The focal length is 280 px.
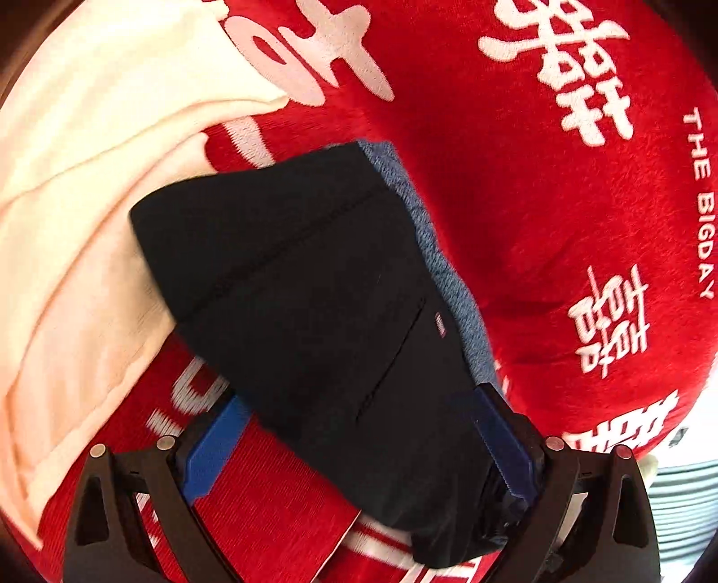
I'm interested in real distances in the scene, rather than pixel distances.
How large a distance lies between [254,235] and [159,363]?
0.064 metres

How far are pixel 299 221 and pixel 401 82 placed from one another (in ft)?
0.643

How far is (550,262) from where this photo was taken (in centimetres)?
25.1

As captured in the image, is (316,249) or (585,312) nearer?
(316,249)

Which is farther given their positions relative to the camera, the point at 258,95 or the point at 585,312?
the point at 585,312

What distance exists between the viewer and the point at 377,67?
19.2cm

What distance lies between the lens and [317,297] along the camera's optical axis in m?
0.122

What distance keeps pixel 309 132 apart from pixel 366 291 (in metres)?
0.117

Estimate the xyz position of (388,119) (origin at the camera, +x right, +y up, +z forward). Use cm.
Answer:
(2.7, 18.3, 22.7)

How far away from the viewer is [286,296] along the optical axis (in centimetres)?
11.0

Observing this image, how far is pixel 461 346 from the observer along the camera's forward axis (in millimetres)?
226

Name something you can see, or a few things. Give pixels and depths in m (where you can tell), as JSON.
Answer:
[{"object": "pants", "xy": [296, 287], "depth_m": 0.115}, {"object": "cream cloth", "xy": [90, 202]}, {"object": "grey waistband", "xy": [449, 269], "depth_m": 0.198}, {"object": "red blanket", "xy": [539, 202], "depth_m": 0.218}]

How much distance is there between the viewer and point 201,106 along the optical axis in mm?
93

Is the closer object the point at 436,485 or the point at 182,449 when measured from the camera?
the point at 182,449

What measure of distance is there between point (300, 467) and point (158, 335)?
0.300 ft

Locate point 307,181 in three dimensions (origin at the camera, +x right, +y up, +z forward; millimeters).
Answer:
(-27, 62, 127)

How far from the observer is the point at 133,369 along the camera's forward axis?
7.0 centimetres

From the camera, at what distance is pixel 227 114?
0.107 meters
